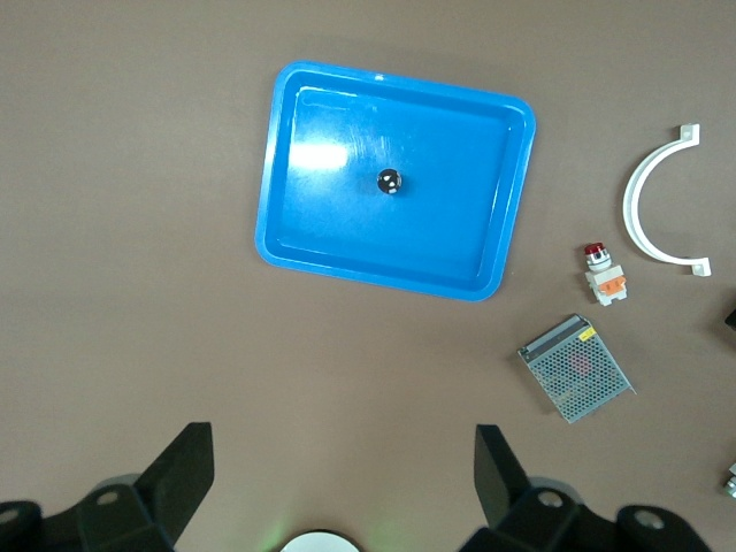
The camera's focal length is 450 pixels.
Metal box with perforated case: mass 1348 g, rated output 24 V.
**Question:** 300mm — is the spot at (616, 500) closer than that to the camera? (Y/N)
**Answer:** N

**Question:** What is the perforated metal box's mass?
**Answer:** 1348 g

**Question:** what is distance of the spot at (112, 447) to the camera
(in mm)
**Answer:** 694

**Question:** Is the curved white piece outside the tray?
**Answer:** Yes, it's outside.

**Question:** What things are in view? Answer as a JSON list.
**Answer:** ["blue tray", "small black ball with white spots", "white curved piece", "red-capped push button", "metal power supply with a perforated case", "black gripper fingers", "white round object at the bottom edge", "dark object at the right edge", "partly visible small object at the lower right edge"]

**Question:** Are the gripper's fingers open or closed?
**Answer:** Open

